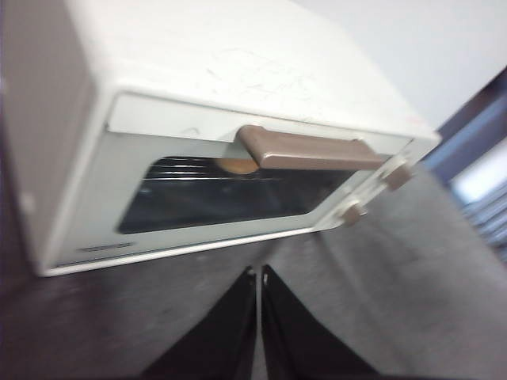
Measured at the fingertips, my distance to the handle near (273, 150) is 9.1 centimeters.
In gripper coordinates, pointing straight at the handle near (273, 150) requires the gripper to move up.
